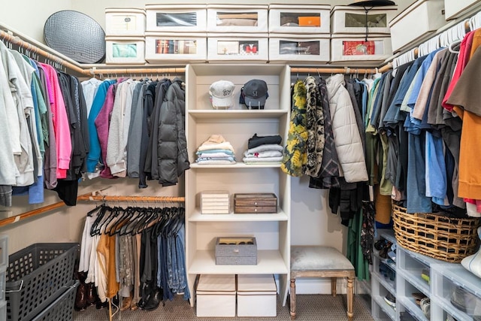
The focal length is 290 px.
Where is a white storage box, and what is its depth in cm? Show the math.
Pixel: (299, 19)
Edge pixels: (269, 18), (330, 19)
Apparent size = √((330 - 269)² + (19 - 18)²) = 61 px
Physical size ≈ 46.8 cm
Depth = focal length · physical size / apparent size = 290 · 46.8 / 61 = 222.5 cm
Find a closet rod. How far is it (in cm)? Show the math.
Pixel: (130, 198)
Edge pixels: (77, 198), (184, 199)
Apparent size = √((184 - 77)² + (199 - 198)²) = 107 px
Physical size ≈ 87.3 cm
Depth = focal length · physical size / apparent size = 290 · 87.3 / 107 = 236.6 cm
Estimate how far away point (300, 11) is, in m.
2.22
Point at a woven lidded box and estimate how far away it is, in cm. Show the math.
Pixel: (236, 251)
Edge pixels: (216, 251), (256, 251)
Apparent size = 256 - 216 = 40 px
Physical size ≈ 32.3 cm
Depth = focal length · physical size / apparent size = 290 · 32.3 / 40 = 234.2 cm
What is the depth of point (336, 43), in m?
2.23
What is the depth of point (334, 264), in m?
2.22
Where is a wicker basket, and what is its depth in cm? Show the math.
Pixel: (436, 234)
Edge pixels: (394, 225), (476, 243)
Apparent size = √((476 - 394)² + (243 - 225)²) = 84 px
Physical size ≈ 49.8 cm
Depth = focal length · physical size / apparent size = 290 · 49.8 / 84 = 171.9 cm
